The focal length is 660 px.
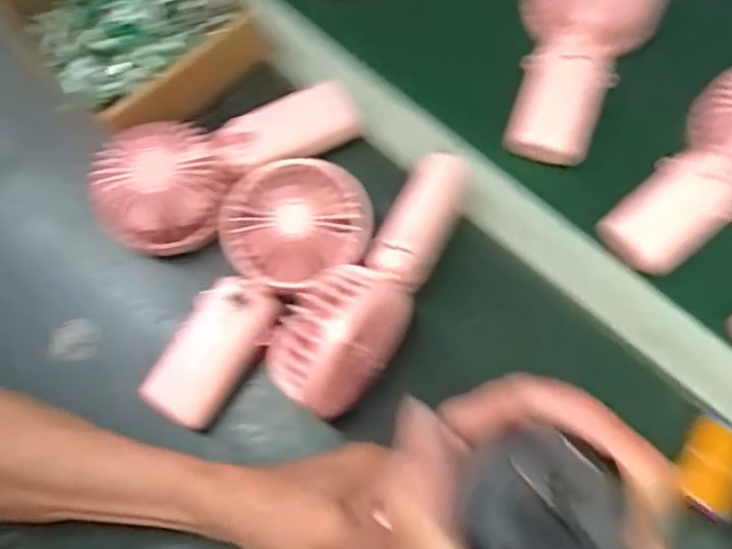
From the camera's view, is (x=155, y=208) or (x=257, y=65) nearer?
(x=155, y=208)

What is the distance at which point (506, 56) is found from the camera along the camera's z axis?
32.29 inches

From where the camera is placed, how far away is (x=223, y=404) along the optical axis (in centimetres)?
42.2

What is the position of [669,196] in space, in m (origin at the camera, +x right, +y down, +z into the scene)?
(0.203, -0.053, 0.442)

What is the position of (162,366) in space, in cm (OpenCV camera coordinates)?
(-12.8, 5.8, 41.3)

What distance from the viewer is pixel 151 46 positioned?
1.564ft

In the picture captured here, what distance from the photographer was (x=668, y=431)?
1.371ft

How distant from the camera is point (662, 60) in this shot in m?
0.72

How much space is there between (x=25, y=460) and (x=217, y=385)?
0.11 meters

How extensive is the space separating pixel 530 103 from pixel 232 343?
273mm

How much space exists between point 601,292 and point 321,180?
201 mm

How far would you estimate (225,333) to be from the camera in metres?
0.42

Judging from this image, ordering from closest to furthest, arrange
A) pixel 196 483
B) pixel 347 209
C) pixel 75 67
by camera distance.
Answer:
pixel 196 483 < pixel 347 209 < pixel 75 67

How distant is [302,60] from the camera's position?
517mm

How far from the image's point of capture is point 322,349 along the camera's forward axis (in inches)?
13.93

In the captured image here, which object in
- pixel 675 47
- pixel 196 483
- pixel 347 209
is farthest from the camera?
pixel 675 47

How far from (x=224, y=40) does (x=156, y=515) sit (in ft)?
1.02

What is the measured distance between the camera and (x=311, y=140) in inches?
18.03

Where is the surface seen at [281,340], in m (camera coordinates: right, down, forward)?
(-0.047, 0.036, 0.366)

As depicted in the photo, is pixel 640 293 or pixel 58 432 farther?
pixel 640 293

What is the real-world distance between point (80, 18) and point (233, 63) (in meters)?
0.13

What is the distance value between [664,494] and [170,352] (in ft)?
1.03

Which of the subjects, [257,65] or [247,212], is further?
[257,65]
